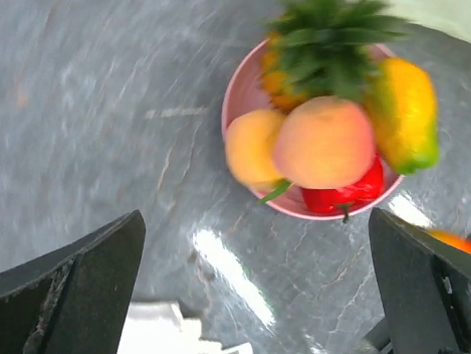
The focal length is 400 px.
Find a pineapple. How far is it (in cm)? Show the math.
Position in the image: (317, 55)
Edges: (281, 16), (373, 73)
Span in pixels = √((373 - 281)² + (73 - 16)²) = 108 px
Physical span ≈ 7.6 cm
Depth = focal length · physical span / span in pixels = 400 · 7.6 / 108 = 28.1 cm
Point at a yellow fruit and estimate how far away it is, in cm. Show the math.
Position in the image: (324, 151)
Edges: (276, 142), (373, 142)
Span in pixels = 373 - 276 = 97 px
Physical span ≈ 7.2 cm
Depth = focal length · physical span / span in pixels = 400 · 7.2 / 97 = 29.7 cm
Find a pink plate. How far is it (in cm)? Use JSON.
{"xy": [246, 96], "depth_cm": 41.5}
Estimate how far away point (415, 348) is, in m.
0.106
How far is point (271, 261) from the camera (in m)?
0.418
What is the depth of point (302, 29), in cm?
25.5
